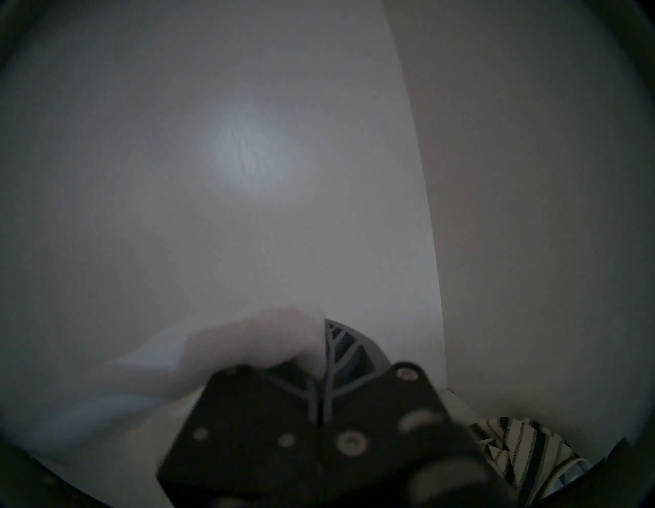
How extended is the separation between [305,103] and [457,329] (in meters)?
0.458

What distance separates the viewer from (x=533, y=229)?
10.18 inches

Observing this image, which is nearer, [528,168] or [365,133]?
[528,168]

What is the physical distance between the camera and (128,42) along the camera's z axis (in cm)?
27.9

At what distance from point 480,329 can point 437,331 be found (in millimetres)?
96

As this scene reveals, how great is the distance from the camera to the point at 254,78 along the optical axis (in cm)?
33.7

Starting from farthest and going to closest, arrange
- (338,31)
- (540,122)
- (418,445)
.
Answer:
(338,31) > (540,122) > (418,445)

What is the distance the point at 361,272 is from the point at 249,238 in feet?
0.605

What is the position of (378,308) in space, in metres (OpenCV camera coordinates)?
(0.093, 0.098, 0.422)

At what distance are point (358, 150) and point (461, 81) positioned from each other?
17.3cm

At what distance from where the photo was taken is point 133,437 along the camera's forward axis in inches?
13.05

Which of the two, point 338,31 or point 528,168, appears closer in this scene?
point 528,168

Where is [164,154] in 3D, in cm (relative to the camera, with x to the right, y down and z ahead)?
(-21.9, -13.4, 31.6)

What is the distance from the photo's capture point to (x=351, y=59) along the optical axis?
0.369 meters

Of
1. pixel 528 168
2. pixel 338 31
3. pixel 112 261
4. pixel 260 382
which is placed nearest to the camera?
pixel 260 382

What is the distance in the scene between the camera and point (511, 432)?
10.06 inches

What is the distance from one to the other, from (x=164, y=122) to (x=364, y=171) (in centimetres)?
30.2

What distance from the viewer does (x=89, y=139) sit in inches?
11.17

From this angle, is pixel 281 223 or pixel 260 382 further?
pixel 281 223

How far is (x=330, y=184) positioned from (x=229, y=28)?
0.288m

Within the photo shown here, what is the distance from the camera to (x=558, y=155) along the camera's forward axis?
8.19 inches

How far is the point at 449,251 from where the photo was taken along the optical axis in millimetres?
407

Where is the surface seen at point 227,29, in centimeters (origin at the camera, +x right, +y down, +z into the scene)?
(-14.6, -33.6, 31.7)
